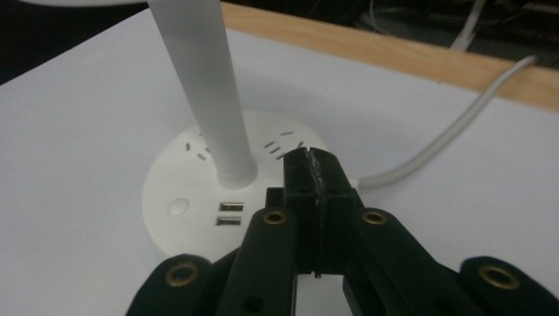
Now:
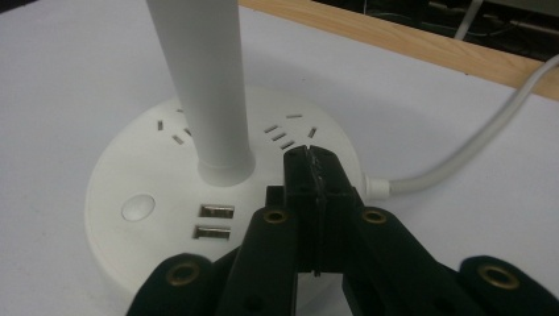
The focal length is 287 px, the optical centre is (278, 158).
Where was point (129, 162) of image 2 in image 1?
[169, 175]
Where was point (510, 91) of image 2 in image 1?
[475, 96]
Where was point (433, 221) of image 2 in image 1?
[397, 208]
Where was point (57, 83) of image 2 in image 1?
[104, 114]
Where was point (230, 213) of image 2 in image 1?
[240, 208]
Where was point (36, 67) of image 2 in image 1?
[87, 102]
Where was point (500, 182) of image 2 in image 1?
[456, 175]
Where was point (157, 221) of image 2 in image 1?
[191, 215]
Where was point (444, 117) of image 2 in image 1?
[415, 123]
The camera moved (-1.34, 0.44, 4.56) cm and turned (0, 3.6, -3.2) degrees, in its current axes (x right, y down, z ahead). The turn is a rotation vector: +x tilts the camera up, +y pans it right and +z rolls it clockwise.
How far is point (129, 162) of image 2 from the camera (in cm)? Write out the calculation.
Match in image 1: (169, 175)
Lens distortion: small
Without the rotation = (169, 175) rotated by (0, -3.6, 3.2) degrees = (147, 169)
Parallax in x = 147 - 129 = 18 px
Pixels from centre = 147 - 278 = -131 px
Depth = (focal length · move right - pixels from centre · move ahead) / parallax = (287 · (-1.34) - (-131) · 4.56) / 18 = (-384.58 - (-597.36)) / 18 = 212.78 / 18 = 11.8 cm
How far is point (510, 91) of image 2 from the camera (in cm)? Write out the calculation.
Match in image 1: (475, 96)
Lens distortion: small
Without the rotation = (475, 96) rotated by (0, -3.6, 3.2) degrees = (453, 109)
Parallax in x = 453 - 510 = -57 px
Pixels from centre = 453 - 278 = 175 px
Depth = (focal length · move right - pixels from centre · move ahead) / parallax = (287 · (-1.34) - 175 · 4.56) / (-57) = (-384.58 - 798) / (-57) = -1182.58 / (-57) = 20.7 cm
